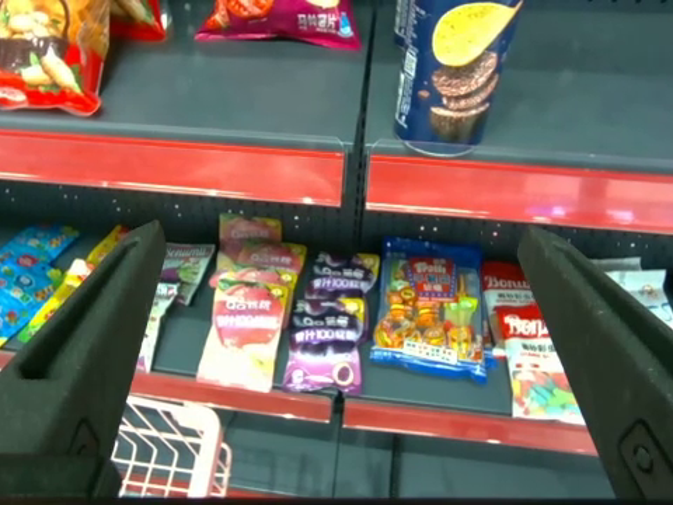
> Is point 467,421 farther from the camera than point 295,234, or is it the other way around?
Point 295,234.
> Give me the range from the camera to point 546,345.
Approx. 67 centimetres.
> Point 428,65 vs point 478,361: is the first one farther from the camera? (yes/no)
No.
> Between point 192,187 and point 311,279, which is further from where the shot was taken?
Point 311,279.
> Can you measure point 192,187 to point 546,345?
Approx. 54 centimetres.
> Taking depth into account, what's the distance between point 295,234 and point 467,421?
Approx. 39 centimetres.
